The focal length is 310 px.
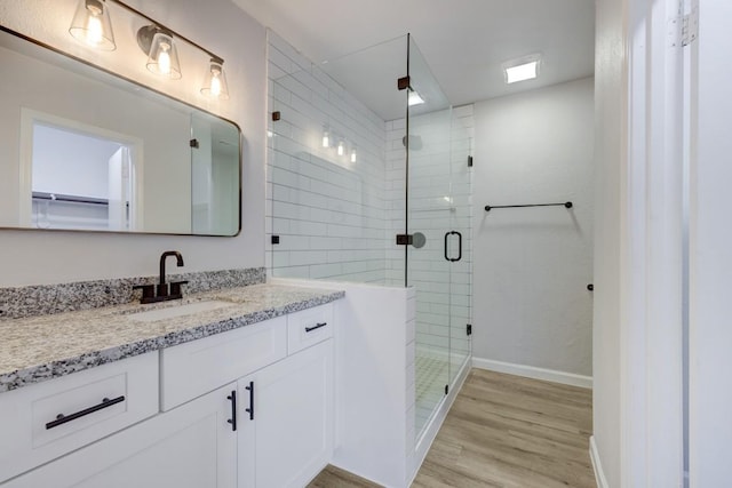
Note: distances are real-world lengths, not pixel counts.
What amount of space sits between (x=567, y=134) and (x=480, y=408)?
7.35 ft

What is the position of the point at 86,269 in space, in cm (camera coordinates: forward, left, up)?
(117, 106, -10)

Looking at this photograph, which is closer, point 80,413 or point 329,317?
point 80,413

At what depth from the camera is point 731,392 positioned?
726 mm

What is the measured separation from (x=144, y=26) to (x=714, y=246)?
2.10 meters

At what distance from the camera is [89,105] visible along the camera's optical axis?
1175mm

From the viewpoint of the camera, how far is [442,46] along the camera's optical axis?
205cm

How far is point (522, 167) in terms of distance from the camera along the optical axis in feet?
8.76

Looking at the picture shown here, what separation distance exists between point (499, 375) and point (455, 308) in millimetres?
714

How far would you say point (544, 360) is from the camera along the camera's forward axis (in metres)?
2.58

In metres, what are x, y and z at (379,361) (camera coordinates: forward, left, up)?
(1.49, -0.06, -0.57)

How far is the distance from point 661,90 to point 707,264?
0.51 meters

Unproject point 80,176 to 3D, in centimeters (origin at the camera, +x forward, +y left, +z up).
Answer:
(116, 108, 25)

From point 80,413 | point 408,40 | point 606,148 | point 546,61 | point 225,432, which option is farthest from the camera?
point 546,61

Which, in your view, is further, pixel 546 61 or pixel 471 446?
pixel 546 61

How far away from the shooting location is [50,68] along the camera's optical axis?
3.55ft

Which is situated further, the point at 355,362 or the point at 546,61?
the point at 546,61

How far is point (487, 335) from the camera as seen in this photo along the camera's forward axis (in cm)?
281

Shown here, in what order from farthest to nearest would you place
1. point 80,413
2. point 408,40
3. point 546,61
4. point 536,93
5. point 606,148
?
1. point 536,93
2. point 546,61
3. point 408,40
4. point 606,148
5. point 80,413

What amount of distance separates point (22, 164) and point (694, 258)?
1.99 m

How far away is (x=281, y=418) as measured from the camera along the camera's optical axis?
124 centimetres

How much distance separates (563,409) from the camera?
2137mm

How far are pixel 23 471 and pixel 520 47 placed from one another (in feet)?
9.38
